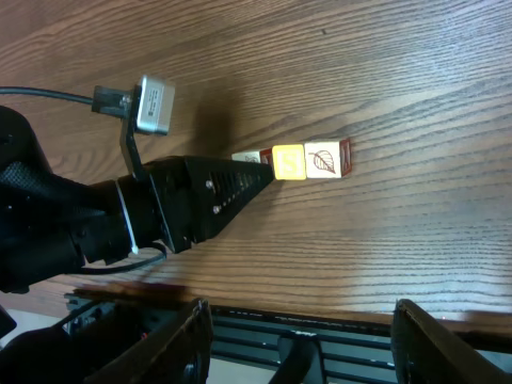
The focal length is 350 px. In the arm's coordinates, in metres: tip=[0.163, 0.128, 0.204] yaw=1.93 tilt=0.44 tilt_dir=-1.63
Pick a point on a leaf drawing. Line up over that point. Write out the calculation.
Leaf drawing: at (322, 160)
Where the gripper would land: (406, 172)
Gap right in the image: about -0.063 m
Gap up in the image: about 0.010 m
Image right, in the arm's axes = (cos(yaw), sin(yaw)) = (cos(1.93), sin(1.93)) = (-0.352, 0.936)
Image up, in the arm's axes = (-sin(yaw), cos(yaw)) = (-0.936, -0.352)
Move = gap right * image right + gap up * image up = -0.063 * (-0.352, 0.936) + 0.010 * (-0.936, -0.352) = (0.013, -0.062) m
New position = tip + move = (0.163, 0.128) + (0.013, -0.062) = (0.176, 0.066) m
Length of the move = sqrt(0.013^2 + (-0.062)^2) = 0.063 m
Lined up already (within 0.02 m)? 0.063 >= 0.02, so no
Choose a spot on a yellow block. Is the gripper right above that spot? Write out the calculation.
Yellow block: at (287, 154)
Where the gripper would land: (406, 172)
Gap right in the image: about -0.094 m
Gap up in the image: about 0.013 m
Image right, in the arm's axes = (cos(yaw), sin(yaw)) = (cos(1.93), sin(1.93)) = (-0.352, 0.936)
Image up, in the arm's axes = (-sin(yaw), cos(yaw)) = (-0.936, -0.352)
Move = gap right * image right + gap up * image up = -0.094 * (-0.352, 0.936) + 0.013 * (-0.936, -0.352) = (0.021, -0.093) m
New position = tip + move = (0.163, 0.128) + (0.021, -0.093) = (0.184, 0.035) m
Length of the move = sqrt(0.021^2 + (-0.093)^2) = 0.095 m
Lined up (within 0.02 m)? 0.095 >= 0.02, so no
